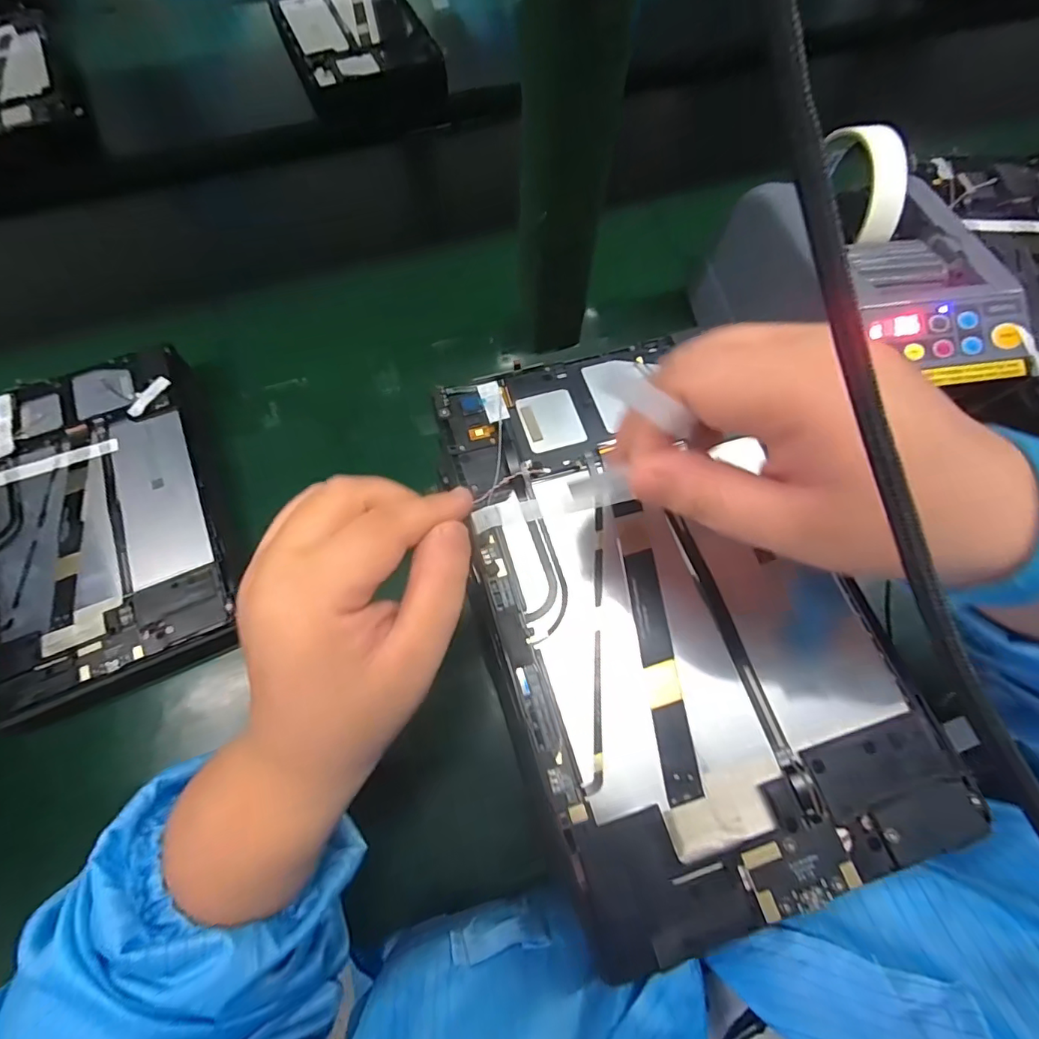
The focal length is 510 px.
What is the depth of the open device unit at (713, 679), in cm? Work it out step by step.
Edges: (579, 359), (805, 913)
True size ≈ 24.9 cm
Size in pixels = √((805 - 579)² + (913 - 359)²) = 598 px
Distance = focal length × true size / size in pixels = 510 × 24.9 / 598 = 21.2 cm
